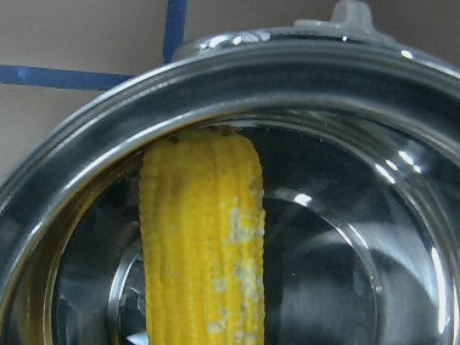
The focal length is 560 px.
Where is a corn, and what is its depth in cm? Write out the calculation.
Pixel: (201, 175)
Edge pixels: (146, 307), (263, 307)
Span in the image = 263 − 146 = 117 px
Real span ≈ 4.7 cm
Depth = focal length × real span ÷ span in the image = 560 × 4.7 ÷ 117 = 22.5 cm
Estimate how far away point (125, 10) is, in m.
0.297
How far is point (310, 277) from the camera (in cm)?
27.7
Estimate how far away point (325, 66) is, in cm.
17.1
